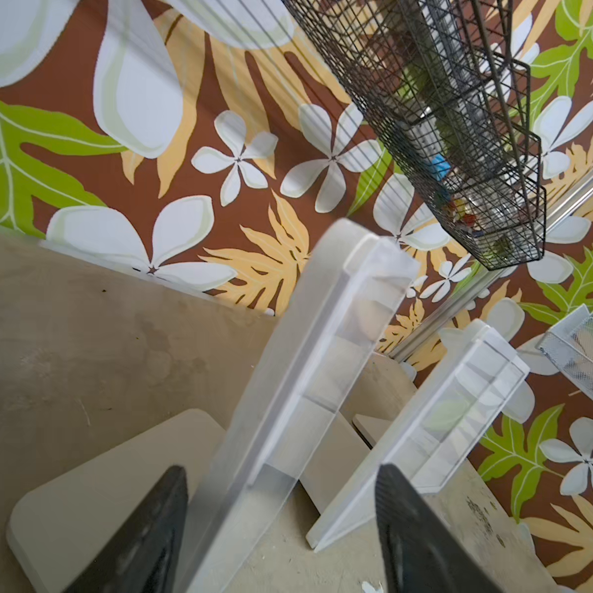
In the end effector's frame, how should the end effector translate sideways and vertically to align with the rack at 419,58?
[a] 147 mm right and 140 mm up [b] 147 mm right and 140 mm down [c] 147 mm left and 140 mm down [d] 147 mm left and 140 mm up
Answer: a
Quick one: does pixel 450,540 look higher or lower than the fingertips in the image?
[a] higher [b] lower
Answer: b
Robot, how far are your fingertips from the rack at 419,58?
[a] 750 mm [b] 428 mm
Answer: b
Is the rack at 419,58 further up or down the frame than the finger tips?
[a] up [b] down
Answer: a
